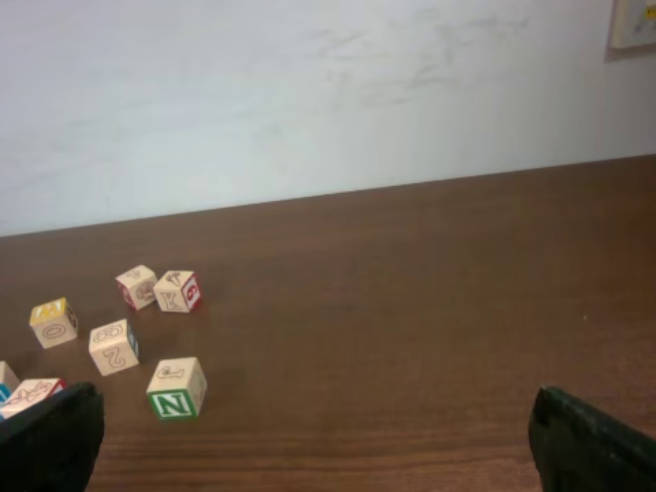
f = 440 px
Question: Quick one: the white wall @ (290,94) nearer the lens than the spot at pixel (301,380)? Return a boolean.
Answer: false

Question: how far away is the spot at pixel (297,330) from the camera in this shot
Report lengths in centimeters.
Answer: 38.6 cm

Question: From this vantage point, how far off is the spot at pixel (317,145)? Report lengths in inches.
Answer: 23.4 in

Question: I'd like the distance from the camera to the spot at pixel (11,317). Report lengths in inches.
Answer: 18.2 in

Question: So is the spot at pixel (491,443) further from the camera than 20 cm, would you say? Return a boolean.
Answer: true

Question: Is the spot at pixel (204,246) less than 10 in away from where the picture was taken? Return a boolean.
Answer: false

